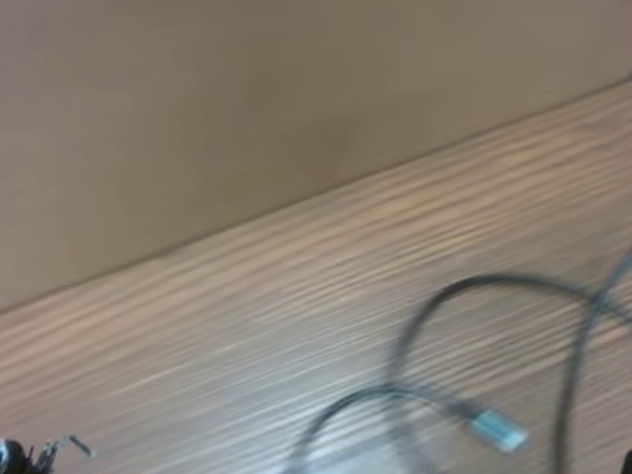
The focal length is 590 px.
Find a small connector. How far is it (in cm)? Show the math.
Position in the image: (490, 426)
Edges: (475, 416), (520, 446)
Size in the image = √((520 − 475)² + (446 − 416)²) = 54 px
True size ≈ 3.0 cm
Distance from the camera = focal length × true size / size in the image = 590 × 3.0 / 54 = 32.8 cm
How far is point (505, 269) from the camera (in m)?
0.39
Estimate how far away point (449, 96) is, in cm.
37.8
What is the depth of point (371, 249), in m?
0.40
